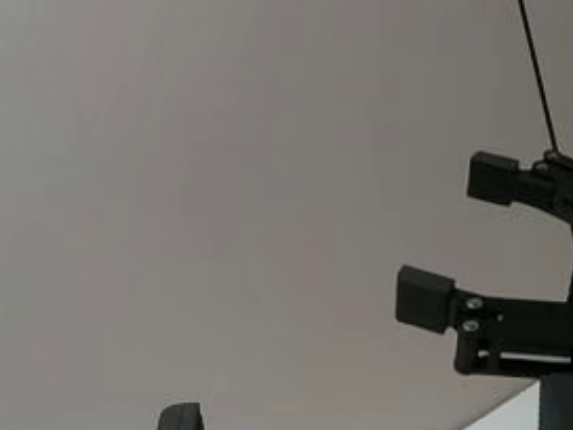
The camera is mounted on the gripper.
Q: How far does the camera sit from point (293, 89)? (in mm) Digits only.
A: 486
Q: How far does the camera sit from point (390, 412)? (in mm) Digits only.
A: 561
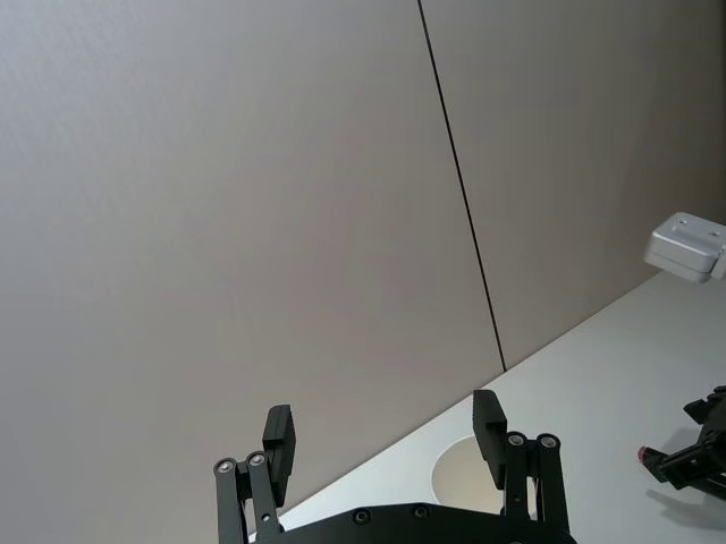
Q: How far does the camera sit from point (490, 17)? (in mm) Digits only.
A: 527
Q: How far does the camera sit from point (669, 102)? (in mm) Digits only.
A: 686
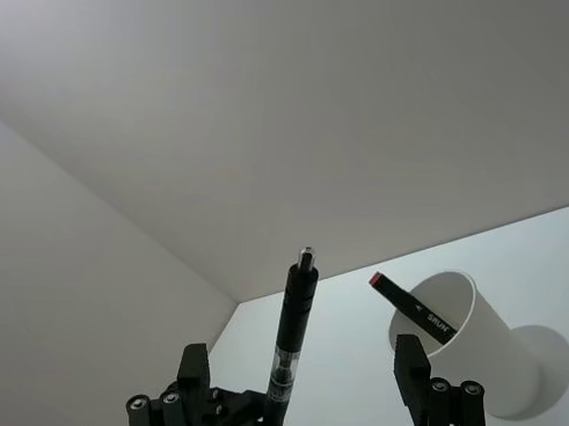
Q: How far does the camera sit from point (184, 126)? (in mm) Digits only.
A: 696
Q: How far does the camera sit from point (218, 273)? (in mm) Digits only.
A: 1060
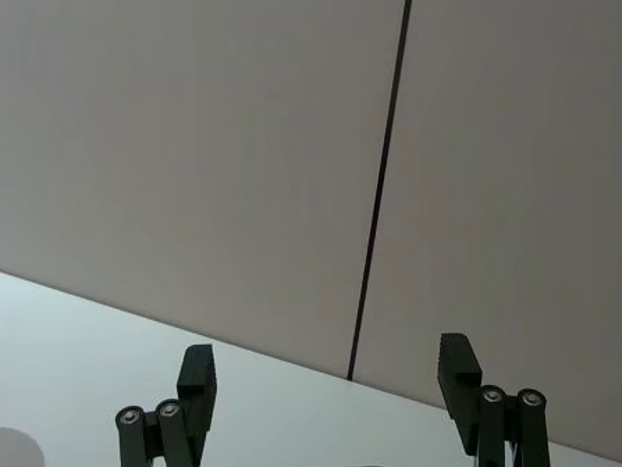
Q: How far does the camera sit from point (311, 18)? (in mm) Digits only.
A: 363
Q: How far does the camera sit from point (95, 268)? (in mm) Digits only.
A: 532
